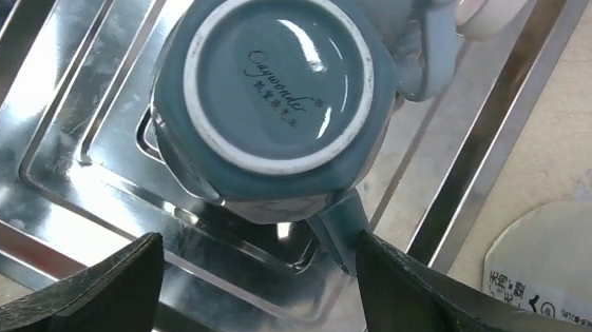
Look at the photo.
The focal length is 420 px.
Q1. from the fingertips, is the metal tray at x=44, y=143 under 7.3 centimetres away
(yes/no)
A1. no

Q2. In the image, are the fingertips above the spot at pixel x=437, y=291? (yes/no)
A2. Yes.

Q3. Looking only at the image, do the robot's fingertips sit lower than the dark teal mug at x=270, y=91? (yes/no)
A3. Yes.

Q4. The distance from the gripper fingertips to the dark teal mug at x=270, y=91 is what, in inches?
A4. I estimate 2.4 inches.

